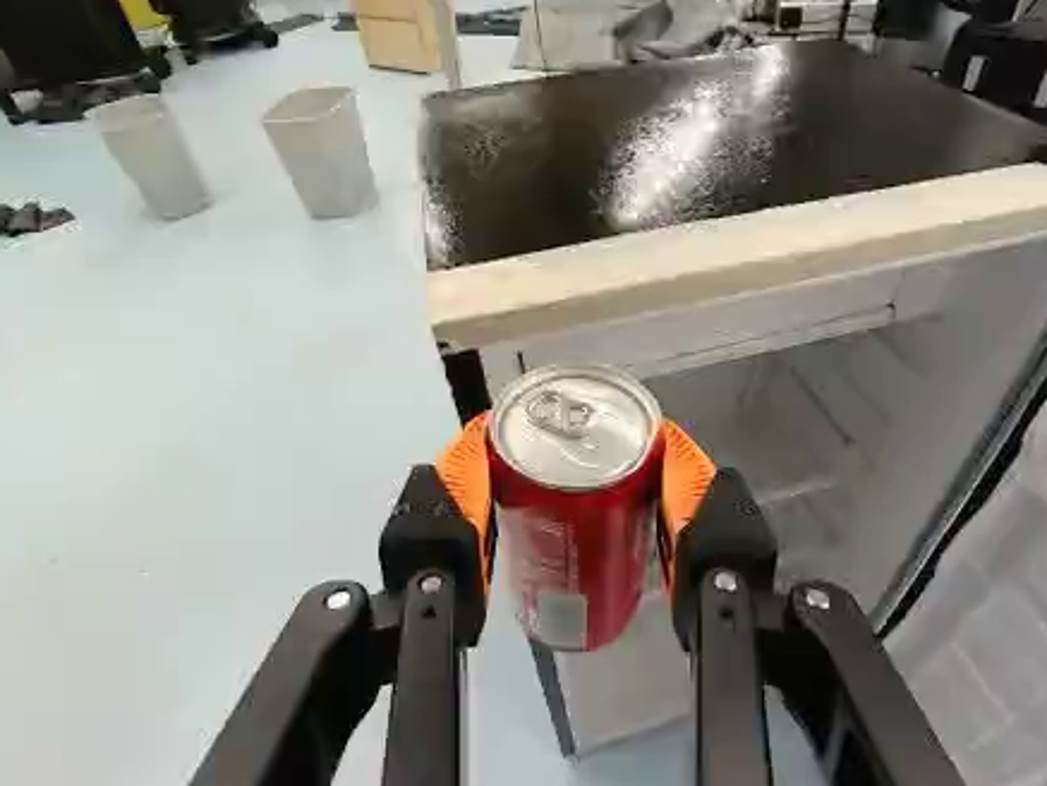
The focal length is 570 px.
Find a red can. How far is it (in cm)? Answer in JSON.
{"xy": [573, 432], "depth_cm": 18.1}
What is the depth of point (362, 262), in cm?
187.6
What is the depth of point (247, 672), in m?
0.93
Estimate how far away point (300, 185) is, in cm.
203.3
